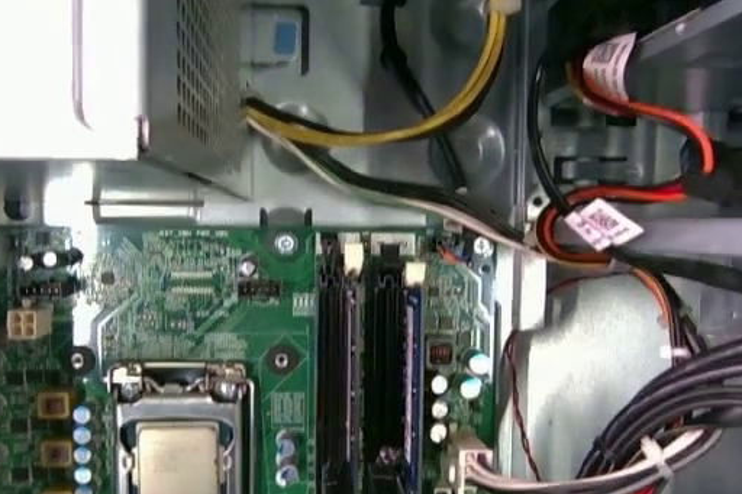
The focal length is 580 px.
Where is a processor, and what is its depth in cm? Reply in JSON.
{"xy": [181, 465], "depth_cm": 21.0}
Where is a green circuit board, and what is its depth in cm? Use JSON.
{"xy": [284, 283], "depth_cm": 21.4}
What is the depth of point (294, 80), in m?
0.220
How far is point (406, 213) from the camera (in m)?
0.220
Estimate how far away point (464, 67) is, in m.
0.222
